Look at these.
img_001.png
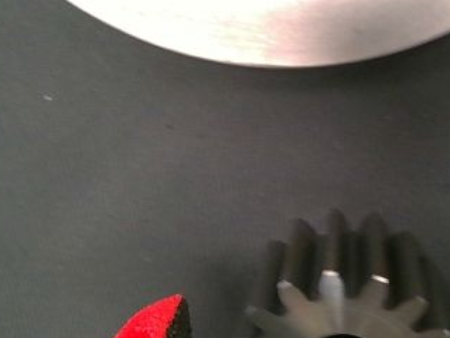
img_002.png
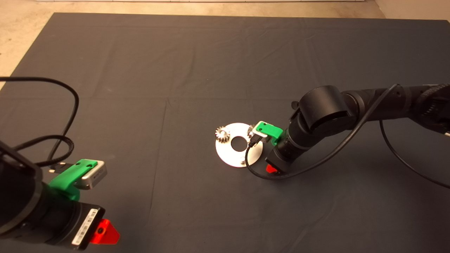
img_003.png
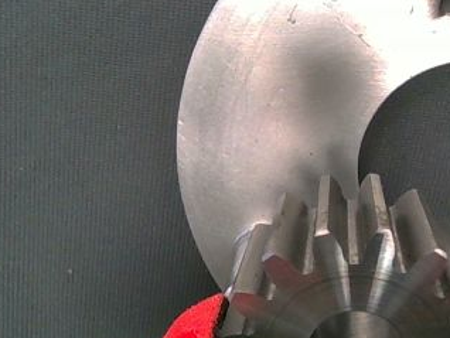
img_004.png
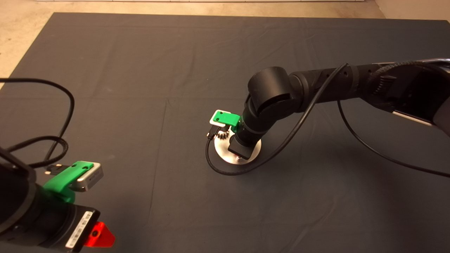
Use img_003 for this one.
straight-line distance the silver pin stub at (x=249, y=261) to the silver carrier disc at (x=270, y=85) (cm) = 4.3
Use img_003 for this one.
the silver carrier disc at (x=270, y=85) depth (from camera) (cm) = 11.7
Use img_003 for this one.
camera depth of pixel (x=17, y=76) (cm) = 13.5
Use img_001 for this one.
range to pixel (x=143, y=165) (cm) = 12.1
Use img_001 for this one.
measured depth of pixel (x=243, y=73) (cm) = 10.8
